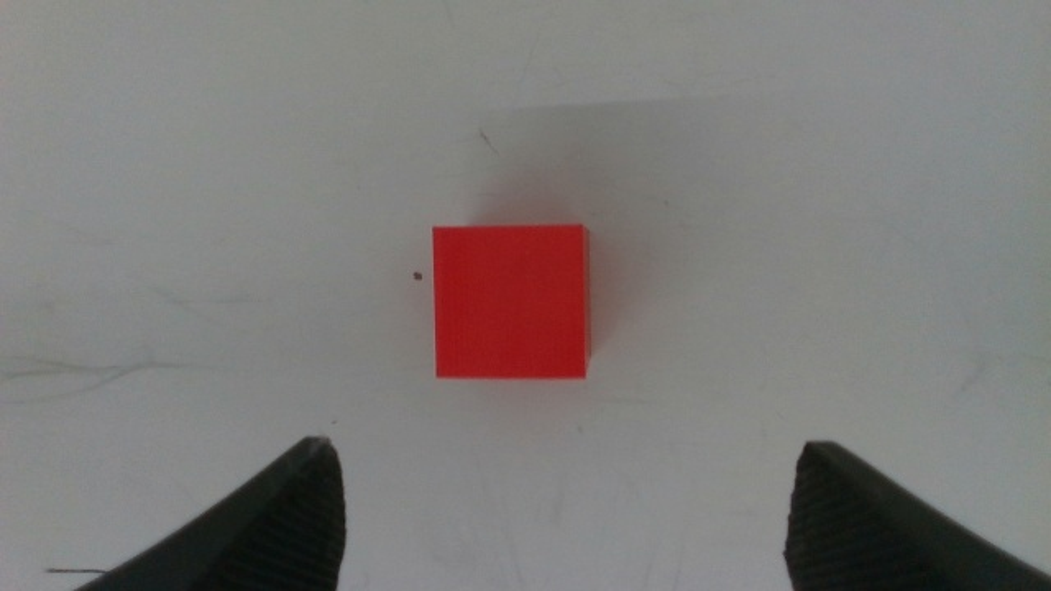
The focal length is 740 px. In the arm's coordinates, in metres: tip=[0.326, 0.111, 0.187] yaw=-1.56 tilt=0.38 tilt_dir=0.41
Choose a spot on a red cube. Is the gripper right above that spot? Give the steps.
Red cube: pixel (511, 304)
Where the gripper would land: (609, 372)
Gap right in the picture ≈ -0.030 m
Gap up in the picture ≈ 0.027 m
Picture right, in the arm's axes = (cos(yaw), sin(yaw)) = (cos(-1.56), sin(-1.56)) = (0.011, -1.000)
Picture up, in the arm's axes = (-sin(yaw), cos(yaw)) = (1.000, 0.011)
Move = gap right · picture right + gap up · picture up = -0.030 · (0.011, -1.000) + 0.027 · (1.000, 0.011) = (0.027, 0.030) m
Target = tip + move = (0.326, 0.111) + (0.027, 0.030) = (0.353, 0.141) m
Distance to move = √(0.027² + 0.030²) = 0.040 m
Lined up (within 0.02 m)? 0.040 ≥ 0.02, so no
